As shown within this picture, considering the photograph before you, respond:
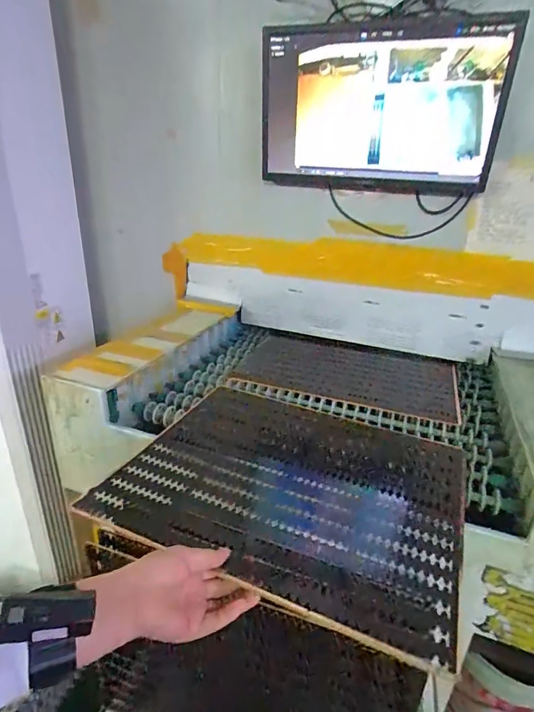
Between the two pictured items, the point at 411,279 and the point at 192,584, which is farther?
the point at 411,279

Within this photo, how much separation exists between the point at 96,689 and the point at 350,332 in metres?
0.897

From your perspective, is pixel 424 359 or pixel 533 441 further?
pixel 424 359

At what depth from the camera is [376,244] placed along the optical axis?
101.6 centimetres

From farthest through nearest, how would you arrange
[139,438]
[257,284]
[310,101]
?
[257,284], [310,101], [139,438]

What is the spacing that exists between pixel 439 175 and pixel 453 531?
688 mm

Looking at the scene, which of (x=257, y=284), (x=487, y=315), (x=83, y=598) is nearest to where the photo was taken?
(x=83, y=598)

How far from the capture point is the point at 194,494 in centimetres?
58.9

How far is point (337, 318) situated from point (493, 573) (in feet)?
2.245

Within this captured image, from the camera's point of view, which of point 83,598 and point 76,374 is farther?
point 76,374

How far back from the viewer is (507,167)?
855mm

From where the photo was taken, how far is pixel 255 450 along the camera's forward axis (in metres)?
0.695

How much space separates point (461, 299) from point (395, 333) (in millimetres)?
173

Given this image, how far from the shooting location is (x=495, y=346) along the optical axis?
3.287 feet

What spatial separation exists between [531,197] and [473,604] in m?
0.790

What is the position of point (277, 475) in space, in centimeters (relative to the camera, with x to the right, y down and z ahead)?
(1.6, 18.4, 64.2)

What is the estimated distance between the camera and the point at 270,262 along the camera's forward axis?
1.131 meters

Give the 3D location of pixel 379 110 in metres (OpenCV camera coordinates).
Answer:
(0.227, -0.494, 0.839)

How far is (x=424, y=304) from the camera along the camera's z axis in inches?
40.46

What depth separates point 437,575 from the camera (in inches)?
19.16

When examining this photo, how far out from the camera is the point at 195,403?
2.696ft

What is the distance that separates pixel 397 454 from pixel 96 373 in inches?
21.80

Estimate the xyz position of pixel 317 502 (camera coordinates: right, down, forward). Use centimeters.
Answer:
(7.2, 20.9, 59.2)
